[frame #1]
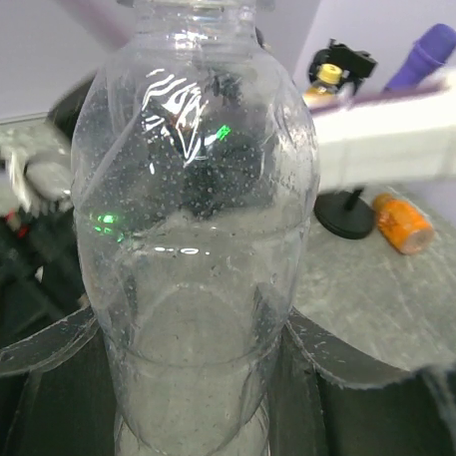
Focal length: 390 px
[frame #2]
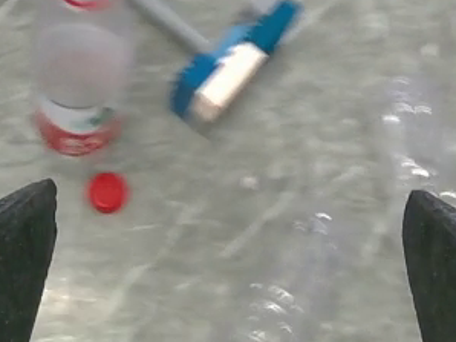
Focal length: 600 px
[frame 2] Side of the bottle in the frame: left.
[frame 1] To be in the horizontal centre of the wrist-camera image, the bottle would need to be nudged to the left.
